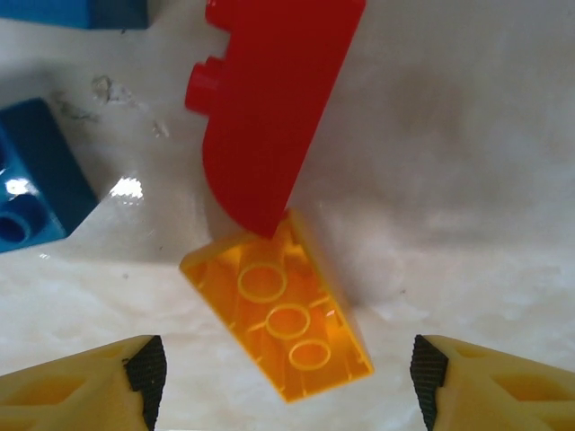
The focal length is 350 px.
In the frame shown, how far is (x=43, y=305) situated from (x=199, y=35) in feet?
0.34

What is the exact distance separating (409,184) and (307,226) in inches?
1.30

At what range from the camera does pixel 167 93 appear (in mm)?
90

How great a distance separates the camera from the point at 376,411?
0.16 meters

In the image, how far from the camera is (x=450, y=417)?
74 mm

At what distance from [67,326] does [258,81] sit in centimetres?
11.6

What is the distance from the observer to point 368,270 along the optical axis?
0.12 metres

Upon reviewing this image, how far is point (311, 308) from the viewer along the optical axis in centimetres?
10.5

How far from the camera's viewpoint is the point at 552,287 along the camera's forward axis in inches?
5.11

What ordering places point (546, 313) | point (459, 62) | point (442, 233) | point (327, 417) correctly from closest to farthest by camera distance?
point (459, 62), point (442, 233), point (546, 313), point (327, 417)

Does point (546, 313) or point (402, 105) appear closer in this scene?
point (402, 105)

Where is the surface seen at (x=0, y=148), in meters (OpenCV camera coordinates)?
(-0.061, -0.015, 0.075)

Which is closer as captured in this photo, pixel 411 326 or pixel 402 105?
pixel 402 105

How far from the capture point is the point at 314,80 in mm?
60

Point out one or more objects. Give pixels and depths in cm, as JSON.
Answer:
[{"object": "red brick", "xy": [270, 100], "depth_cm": 6.2}, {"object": "upside-down orange brick", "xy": [287, 324], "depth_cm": 10.5}]

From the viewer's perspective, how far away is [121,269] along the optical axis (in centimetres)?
11.4

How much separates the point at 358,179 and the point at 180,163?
5.1 cm

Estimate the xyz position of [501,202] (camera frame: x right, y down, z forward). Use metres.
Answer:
(0.068, -0.005, 0.111)
